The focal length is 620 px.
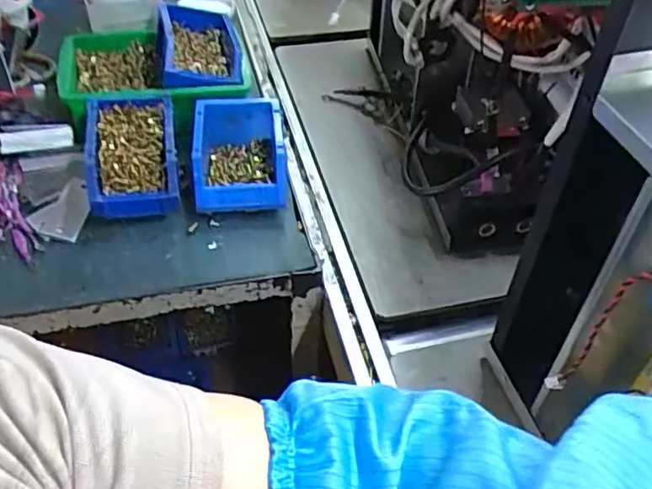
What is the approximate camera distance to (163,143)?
0.720m

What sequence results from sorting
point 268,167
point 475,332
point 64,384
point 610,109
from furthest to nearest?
point 268,167 → point 475,332 → point 610,109 → point 64,384

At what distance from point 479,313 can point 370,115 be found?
0.382 meters

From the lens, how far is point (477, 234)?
718 mm

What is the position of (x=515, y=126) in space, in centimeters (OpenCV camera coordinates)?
(22.7, -14.1, 74.6)

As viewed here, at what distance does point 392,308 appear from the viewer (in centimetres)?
69.2

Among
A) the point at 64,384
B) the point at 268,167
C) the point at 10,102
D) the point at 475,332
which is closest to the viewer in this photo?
the point at 64,384

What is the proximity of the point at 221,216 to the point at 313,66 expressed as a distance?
451mm

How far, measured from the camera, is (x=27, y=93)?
849mm

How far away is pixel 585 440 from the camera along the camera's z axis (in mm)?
241

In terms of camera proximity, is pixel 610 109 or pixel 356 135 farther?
pixel 356 135

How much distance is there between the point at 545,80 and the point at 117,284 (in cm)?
57.2

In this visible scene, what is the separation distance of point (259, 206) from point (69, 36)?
39.9 centimetres

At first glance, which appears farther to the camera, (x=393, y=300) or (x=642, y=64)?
(x=393, y=300)

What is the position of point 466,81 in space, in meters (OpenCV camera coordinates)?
(0.196, -0.228, 0.871)

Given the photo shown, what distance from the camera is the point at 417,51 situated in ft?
2.478

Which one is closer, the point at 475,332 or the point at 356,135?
the point at 475,332

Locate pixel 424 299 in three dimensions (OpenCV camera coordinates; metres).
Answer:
(0.113, 0.063, 0.708)

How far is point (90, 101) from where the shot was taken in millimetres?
752

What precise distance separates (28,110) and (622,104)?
0.734 m

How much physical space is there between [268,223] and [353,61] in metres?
0.465

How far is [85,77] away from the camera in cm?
84.9

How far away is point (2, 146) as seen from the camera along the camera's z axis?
2.517 feet
